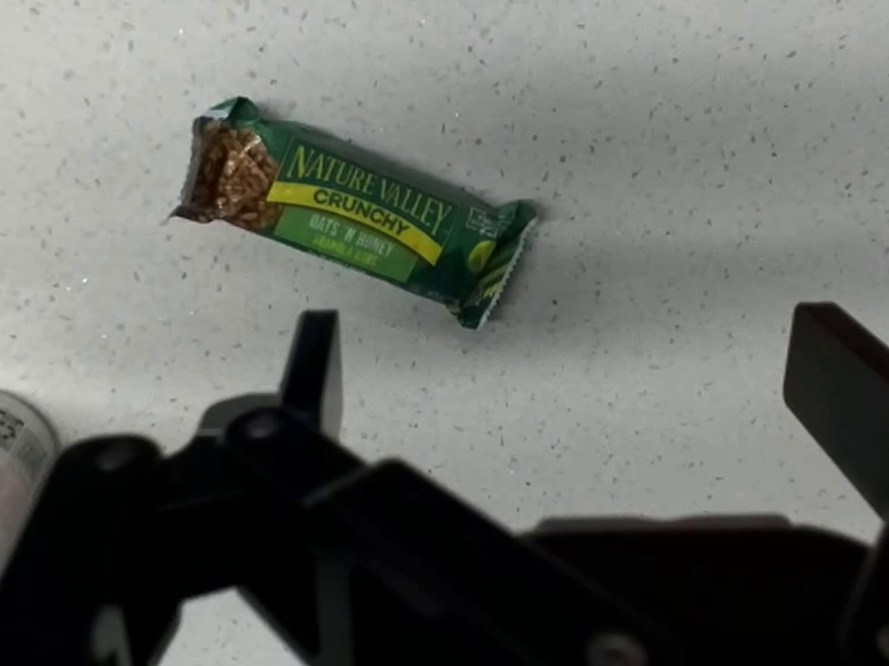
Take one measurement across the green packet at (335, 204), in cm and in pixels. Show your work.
Physical size ≈ 12.8 cm
Edge pixels: (193, 152), (510, 269)
Apparent size = √((510 − 193)² + (269 − 152)²) = 338 px
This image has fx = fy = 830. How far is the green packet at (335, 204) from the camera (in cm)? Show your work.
Depth = focal length × physical size ÷ apparent size = 830 × 12.8 ÷ 338 = 31.4 cm
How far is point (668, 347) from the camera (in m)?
0.363
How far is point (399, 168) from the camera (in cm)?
32.1
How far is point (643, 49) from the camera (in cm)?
31.7
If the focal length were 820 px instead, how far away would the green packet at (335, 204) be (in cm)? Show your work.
Depth = focal length × physical size ÷ apparent size = 820 × 12.8 ÷ 338 = 31.1 cm
